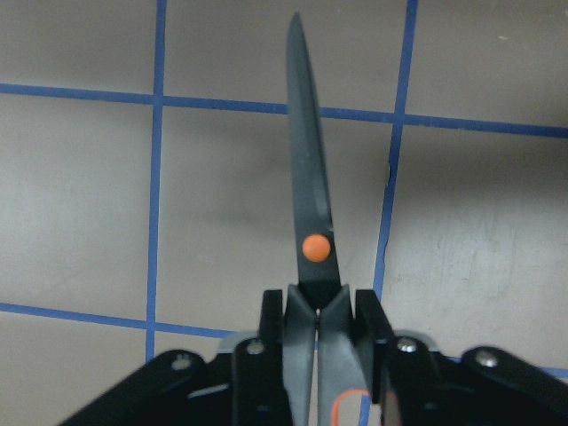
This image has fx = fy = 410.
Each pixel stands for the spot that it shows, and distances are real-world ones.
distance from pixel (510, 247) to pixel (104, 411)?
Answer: 39.6 cm
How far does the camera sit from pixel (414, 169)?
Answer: 39.5 cm
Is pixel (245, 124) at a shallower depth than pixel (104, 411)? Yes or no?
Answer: no
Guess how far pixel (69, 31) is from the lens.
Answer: 42.4 cm
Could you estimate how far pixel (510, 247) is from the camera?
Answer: 39.1 cm
